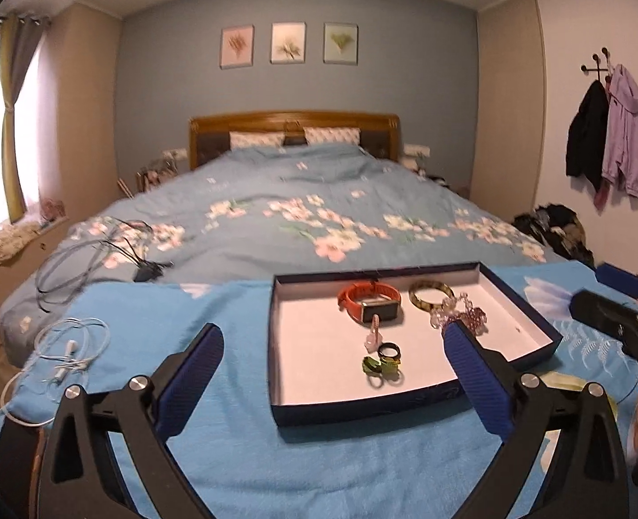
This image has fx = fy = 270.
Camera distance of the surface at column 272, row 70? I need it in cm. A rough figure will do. Its depth is about 188 centimeters.
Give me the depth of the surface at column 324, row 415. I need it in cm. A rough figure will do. The camera is 18 centimeters from the surface at column 324, row 415.
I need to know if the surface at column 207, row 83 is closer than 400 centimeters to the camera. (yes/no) yes
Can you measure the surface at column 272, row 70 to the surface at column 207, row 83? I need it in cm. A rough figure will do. The distance is about 59 centimeters.
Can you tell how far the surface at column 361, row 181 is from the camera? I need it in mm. Approximately 1358 millimeters.
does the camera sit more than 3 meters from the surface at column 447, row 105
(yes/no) no
